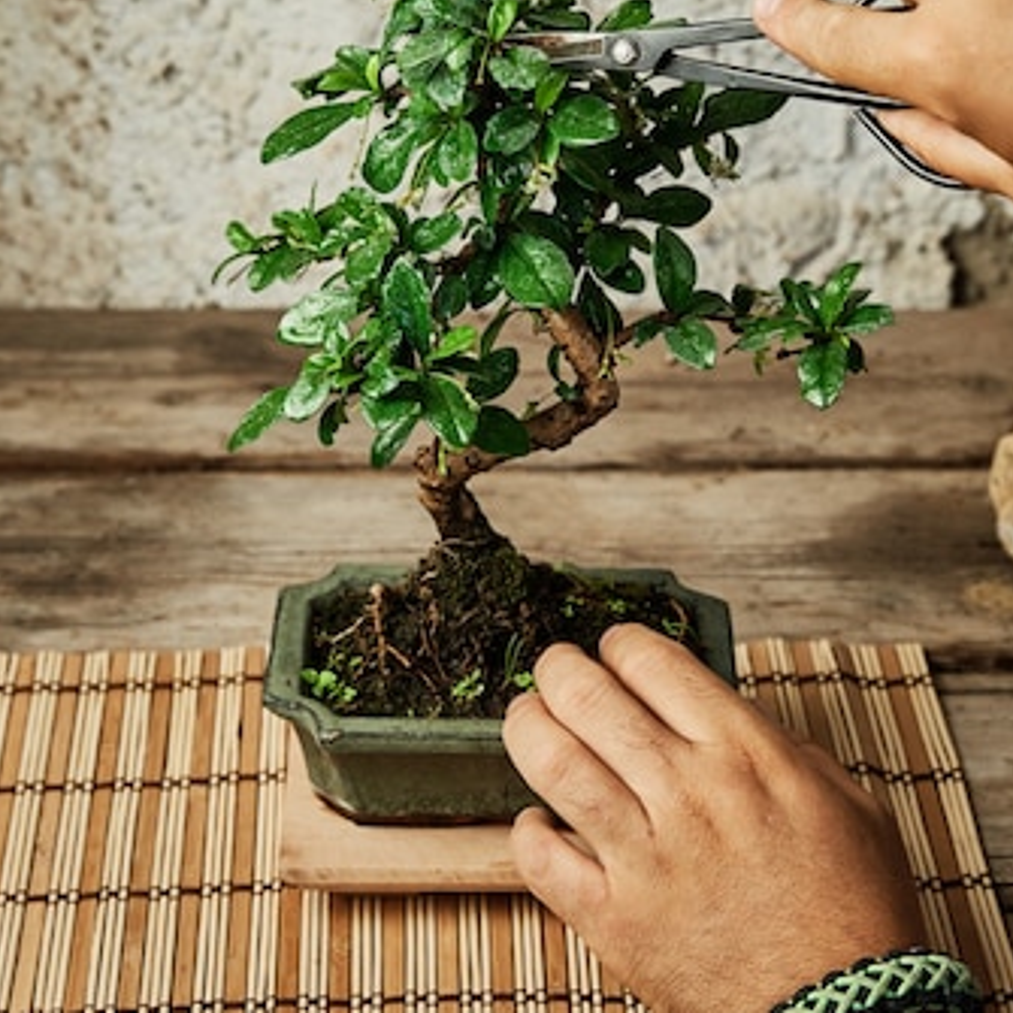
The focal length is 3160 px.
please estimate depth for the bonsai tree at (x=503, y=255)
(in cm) About 122.5 cm.
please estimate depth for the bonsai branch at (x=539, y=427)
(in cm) About 130.9 cm.
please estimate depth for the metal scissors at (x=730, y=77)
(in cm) About 120.3 cm.
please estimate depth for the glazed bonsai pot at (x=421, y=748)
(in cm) About 128.1 cm.
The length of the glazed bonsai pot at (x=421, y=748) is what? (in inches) About 7.1 in.
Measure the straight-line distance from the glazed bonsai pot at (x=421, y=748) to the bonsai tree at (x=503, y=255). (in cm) About 20.8 cm.
